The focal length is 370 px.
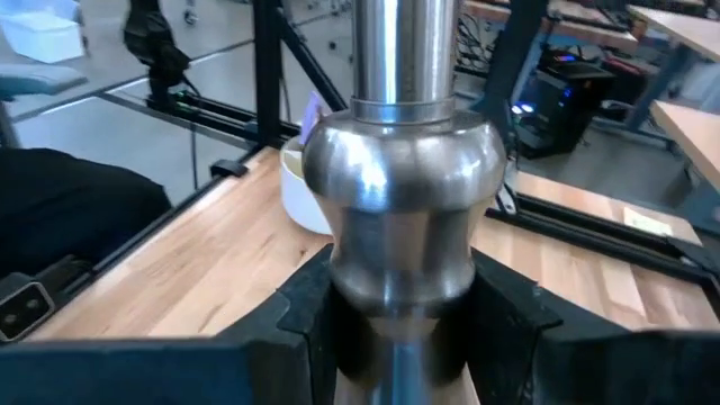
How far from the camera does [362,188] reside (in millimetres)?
66

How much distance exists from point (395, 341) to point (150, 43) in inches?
29.25

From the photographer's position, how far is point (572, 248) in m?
0.571

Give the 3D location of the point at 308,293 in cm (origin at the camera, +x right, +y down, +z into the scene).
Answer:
(-1.0, 1.8, 7.1)

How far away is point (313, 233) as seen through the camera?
1.735 ft

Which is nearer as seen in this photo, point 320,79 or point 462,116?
point 462,116

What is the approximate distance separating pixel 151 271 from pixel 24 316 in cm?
11.9

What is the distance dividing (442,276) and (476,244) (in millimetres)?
507

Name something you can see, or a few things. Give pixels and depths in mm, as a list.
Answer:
- stand (403, 191): 64 mm

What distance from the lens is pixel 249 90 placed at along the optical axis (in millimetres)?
2763

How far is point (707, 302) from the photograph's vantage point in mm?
505

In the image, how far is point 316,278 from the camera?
78 mm

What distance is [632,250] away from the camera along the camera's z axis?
55.9 cm

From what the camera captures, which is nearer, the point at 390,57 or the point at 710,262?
the point at 390,57

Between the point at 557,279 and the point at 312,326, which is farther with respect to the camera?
the point at 557,279

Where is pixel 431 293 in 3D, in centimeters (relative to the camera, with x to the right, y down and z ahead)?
(1.5, 1.9, 7.4)

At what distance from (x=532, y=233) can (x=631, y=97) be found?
289.7cm

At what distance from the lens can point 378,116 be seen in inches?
2.65
